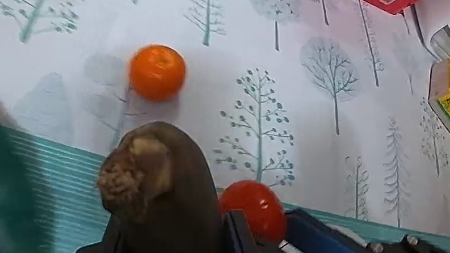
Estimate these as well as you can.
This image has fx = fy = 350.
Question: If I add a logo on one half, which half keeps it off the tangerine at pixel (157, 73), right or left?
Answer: right

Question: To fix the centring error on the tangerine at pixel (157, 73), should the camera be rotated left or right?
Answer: left

